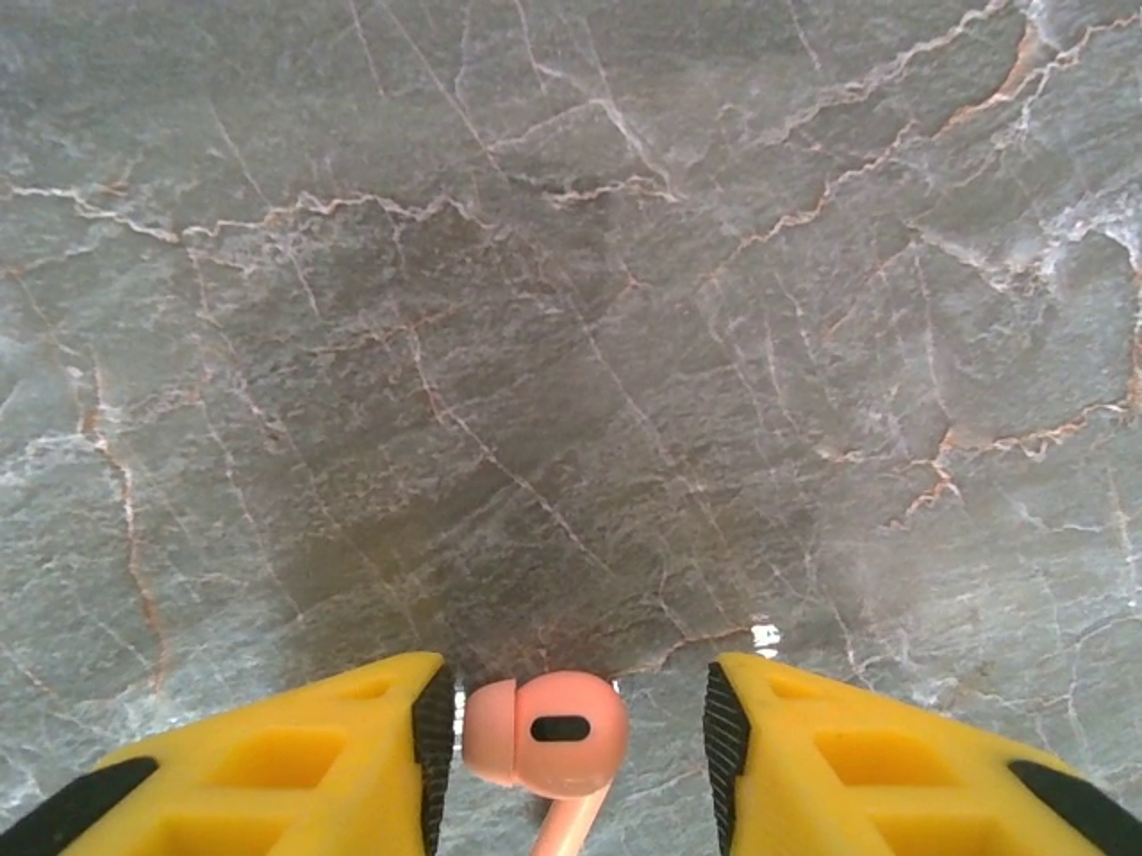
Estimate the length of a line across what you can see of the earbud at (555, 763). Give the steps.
Actual size ≈ 2.0 cm
Edges: (466, 763), (620, 763)
Size in the image = 620 - 466 = 154 px
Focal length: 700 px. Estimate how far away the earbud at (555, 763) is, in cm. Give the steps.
Depth = focal length × actual size / size in the image = 700 × 2.0 / 154 = 9.1 cm
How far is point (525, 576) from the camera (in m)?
0.093
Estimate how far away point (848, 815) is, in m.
0.056
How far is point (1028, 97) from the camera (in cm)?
8.8
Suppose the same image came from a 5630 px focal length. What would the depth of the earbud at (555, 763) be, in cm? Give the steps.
Depth = focal length × actual size / size in the image = 5630 × 2.0 / 154 = 73.1 cm
